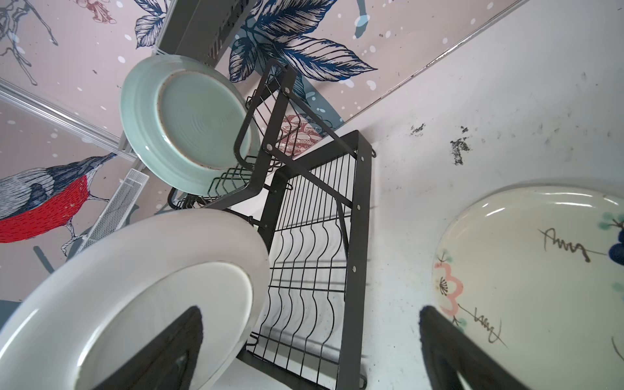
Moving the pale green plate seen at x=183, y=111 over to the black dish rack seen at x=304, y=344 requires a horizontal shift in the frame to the right.
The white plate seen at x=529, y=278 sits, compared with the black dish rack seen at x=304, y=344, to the right in the photo.
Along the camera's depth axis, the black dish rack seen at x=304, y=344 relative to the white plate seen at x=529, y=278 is farther.
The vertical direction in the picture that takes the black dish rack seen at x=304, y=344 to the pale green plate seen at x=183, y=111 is up.
